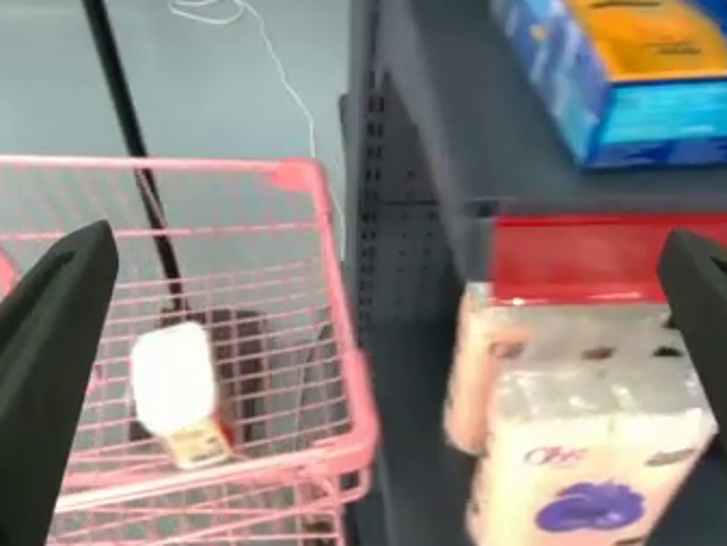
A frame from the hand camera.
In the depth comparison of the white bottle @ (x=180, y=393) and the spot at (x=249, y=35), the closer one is the white bottle @ (x=180, y=393).
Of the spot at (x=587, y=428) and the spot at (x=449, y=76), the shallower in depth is the spot at (x=449, y=76).
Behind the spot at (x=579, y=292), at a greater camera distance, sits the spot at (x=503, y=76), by 4.7 centimetres.
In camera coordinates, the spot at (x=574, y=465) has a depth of 49.3 centimetres.
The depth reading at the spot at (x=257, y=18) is 218.6 centimetres.
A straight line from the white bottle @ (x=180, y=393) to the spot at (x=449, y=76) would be 30.3 centimetres long.
